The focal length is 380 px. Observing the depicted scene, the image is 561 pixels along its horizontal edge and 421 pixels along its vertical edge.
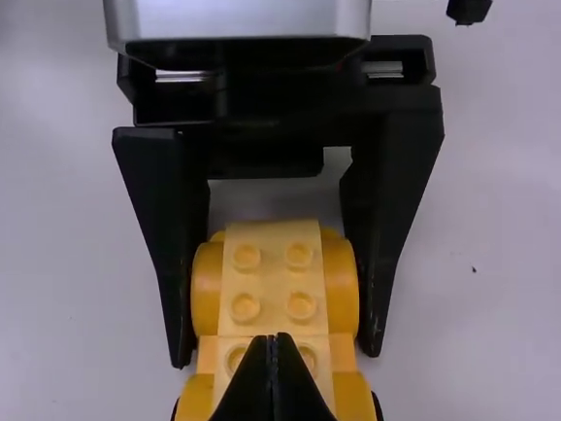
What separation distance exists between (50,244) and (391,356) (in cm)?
15.1

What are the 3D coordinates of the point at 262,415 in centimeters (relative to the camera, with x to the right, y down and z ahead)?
(-0.3, 3.3, 6.0)

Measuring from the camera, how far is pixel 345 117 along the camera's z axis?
115mm

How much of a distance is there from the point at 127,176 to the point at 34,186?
11.2 cm

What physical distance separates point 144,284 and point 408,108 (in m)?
0.12

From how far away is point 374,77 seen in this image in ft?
0.40

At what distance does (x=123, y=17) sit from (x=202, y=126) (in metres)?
0.06

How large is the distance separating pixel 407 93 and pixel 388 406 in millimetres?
100

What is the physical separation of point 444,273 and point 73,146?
0.19 meters

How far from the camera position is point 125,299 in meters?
0.15

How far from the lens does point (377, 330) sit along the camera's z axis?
126 mm

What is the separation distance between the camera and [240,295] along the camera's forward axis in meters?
0.11

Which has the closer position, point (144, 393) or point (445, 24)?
point (144, 393)

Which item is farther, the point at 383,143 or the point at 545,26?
the point at 545,26

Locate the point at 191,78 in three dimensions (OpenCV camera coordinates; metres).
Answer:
(-0.027, -0.040, 0.116)

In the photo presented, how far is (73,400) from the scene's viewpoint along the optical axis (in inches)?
5.15

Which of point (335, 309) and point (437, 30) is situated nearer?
point (335, 309)

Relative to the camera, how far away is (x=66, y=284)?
156 millimetres

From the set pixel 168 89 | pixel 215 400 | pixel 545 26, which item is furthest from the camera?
pixel 545 26

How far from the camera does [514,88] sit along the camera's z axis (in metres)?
0.21

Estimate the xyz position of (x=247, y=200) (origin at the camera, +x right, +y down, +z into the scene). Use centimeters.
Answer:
(-1.5, -0.4, 17.7)

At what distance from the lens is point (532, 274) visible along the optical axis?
0.15 metres

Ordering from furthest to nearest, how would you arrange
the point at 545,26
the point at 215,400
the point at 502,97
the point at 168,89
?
the point at 545,26 → the point at 502,97 → the point at 168,89 → the point at 215,400
